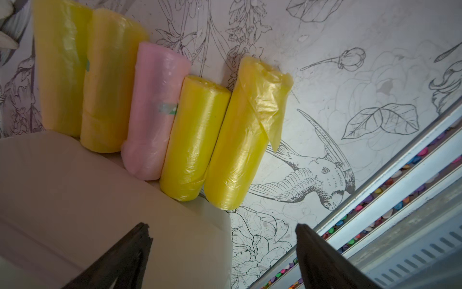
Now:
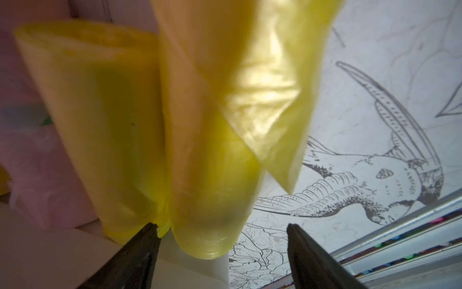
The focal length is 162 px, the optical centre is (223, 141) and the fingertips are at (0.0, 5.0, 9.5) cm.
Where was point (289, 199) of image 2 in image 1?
[275, 186]
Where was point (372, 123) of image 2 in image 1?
[315, 139]
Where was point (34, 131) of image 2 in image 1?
[167, 115]
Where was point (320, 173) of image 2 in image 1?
[292, 168]
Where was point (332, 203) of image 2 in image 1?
[300, 190]
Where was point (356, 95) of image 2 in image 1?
[306, 124]
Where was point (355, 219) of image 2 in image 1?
[314, 205]
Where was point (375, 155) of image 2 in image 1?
[319, 158]
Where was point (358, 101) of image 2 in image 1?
[307, 127]
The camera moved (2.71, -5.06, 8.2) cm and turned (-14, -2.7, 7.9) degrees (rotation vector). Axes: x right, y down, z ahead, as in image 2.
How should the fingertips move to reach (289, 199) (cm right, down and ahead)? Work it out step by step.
Match in image 1: (275, 186)
Lens distortion: small
With the camera's turn undone = (275, 186) rotated by (14, 2.7, -7.9) degrees = (285, 138)
Shift in y = 138 - 199 = -61 px
Pixels from centre = 138 - 141 = -3 px
Depth = (focal length * move down - pixels from centre * move ahead) / shift = (162 * (-5.06) - (-3) * 8.2) / (-61) = (-819.72 - (-24.6)) / (-61) = -795.12 / (-61) = 13.0 cm
Right of the camera: about 5.3 cm
Down from the camera: about 4.3 cm
From the fingertips = (right, down, depth) - fingertips = (5.3, 4.3, 13.0) - (0.0, 5.0, 9.5) = (5.3, -0.7, 3.5) cm
Between the fingers? no
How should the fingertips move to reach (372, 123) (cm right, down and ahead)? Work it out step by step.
Match in image 1: (315, 139)
Lens distortion: small
With the camera's turn undone = (315, 139) rotated by (14, 2.7, -7.9) degrees = (326, 84)
Shift in x = 326 - 372 = -46 px
Pixels from centre = 326 - 223 = 103 px
Depth = (focal length * move right - pixels from centre * move ahead) / shift = (162 * 2.71 - 103 * 8.2) / (-46) = (439.02 - 844.6) / (-46) = -405.58 / (-46) = 8.8 cm
Right of the camera = (x - centre x) * depth / focal length = (372 - 223) * 8.8 / 162 = 8.1 cm
Down from the camera = (y - centre y) * depth / focal length = (123 - 141) * 8.8 / 162 = -1.0 cm
From the fingertips = (right, down, depth) - fingertips = (8.1, -1.0, 8.8) - (0.0, 5.0, 9.5) = (8.1, -6.0, -0.7) cm
Between the fingers? no
